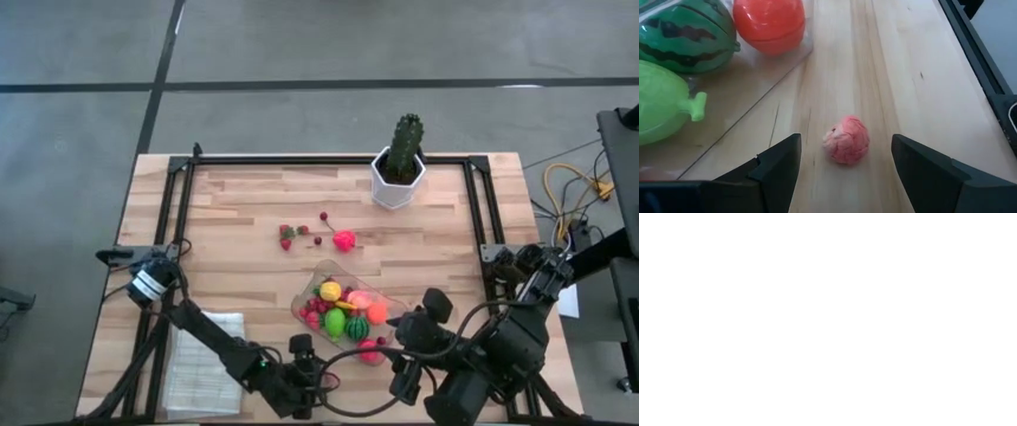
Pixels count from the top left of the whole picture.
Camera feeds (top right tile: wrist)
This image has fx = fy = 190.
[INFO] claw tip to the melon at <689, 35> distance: 11.0 cm
